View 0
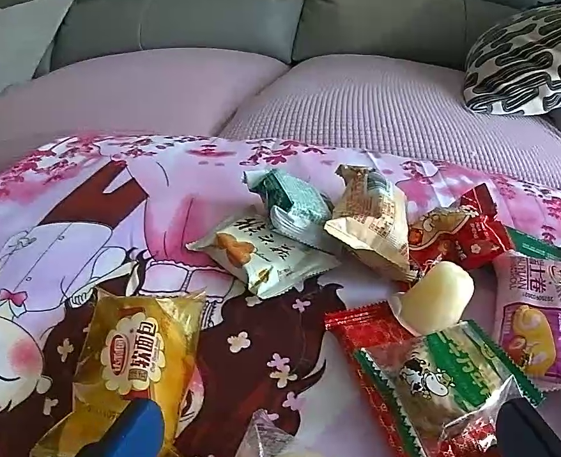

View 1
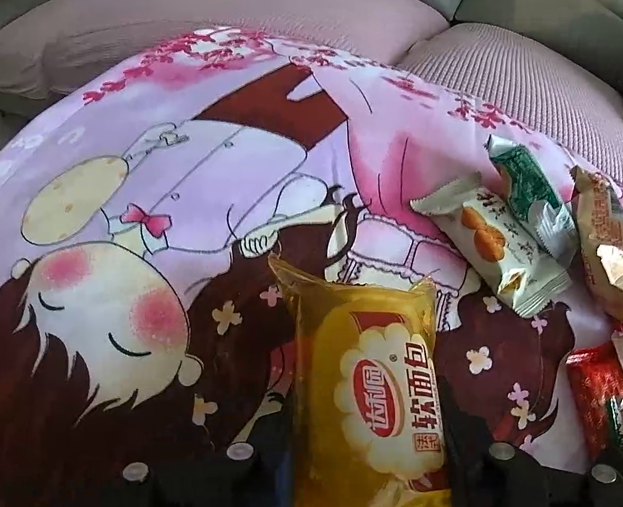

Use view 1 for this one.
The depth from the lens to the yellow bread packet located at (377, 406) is 8.1 cm.
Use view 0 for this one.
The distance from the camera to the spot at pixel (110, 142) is 43.0 cm.
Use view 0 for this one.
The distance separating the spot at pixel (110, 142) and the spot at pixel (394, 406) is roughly 41.6 cm.
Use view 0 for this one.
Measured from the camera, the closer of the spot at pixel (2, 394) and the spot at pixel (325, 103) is the spot at pixel (2, 394).
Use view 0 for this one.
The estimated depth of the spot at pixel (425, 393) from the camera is 14.9 cm.
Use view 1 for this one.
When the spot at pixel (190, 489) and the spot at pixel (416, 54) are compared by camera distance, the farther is the spot at pixel (416, 54).
